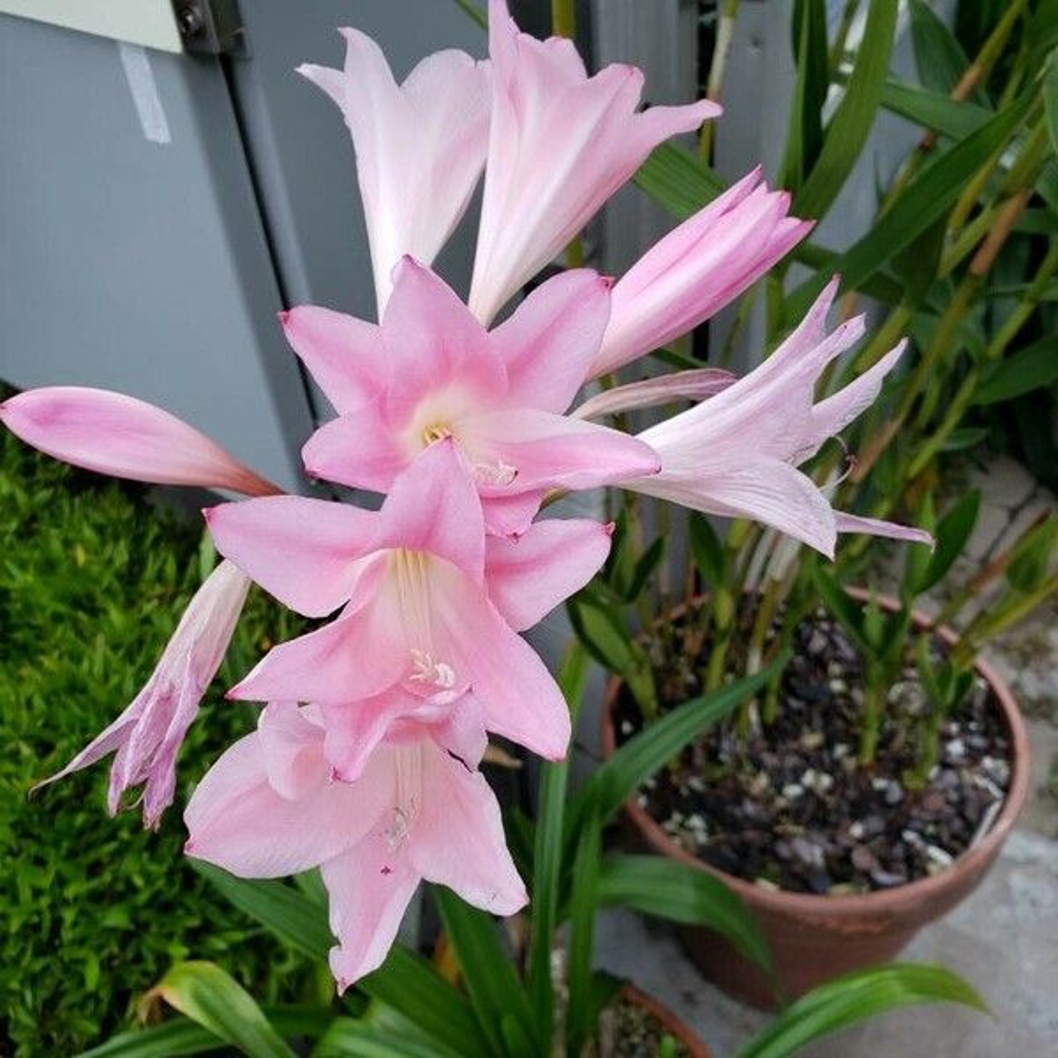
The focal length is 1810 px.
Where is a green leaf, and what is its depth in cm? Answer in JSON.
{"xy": [551, 859], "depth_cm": 88.6}
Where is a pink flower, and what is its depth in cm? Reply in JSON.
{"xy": [413, 598], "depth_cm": 58.0}
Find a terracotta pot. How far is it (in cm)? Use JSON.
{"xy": [833, 917], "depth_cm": 100.8}
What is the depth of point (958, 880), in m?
1.009
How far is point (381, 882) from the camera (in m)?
0.604
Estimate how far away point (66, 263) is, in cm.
99.8
